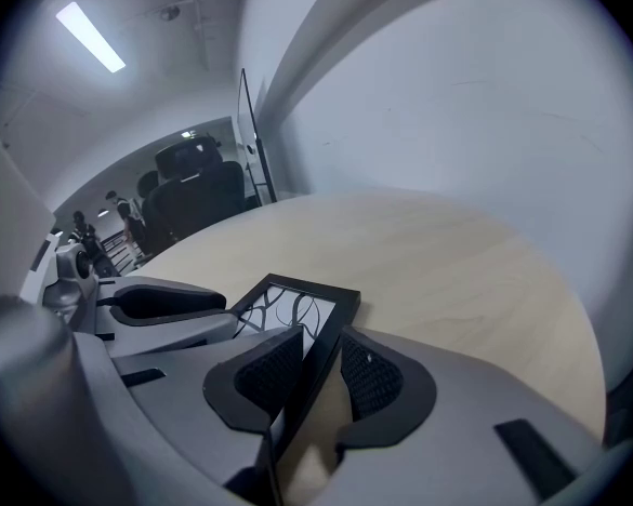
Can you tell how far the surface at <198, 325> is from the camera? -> The surface at <198, 325> is at a depth of 8.7 centimeters.
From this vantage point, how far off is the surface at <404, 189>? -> The depth of the surface at <404, 189> is 50.2 centimeters.
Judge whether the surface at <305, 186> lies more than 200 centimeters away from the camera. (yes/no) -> no
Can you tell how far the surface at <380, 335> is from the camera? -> The camera sees the surface at <380, 335> at a depth of 9.0 centimeters.
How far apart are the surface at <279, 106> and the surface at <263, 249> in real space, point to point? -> From the surface at <279, 106> to the surface at <263, 249> it is 146.5 centimeters.
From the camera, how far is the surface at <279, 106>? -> From where the picture was taken, the surface at <279, 106> is about 107.6 centimeters away.
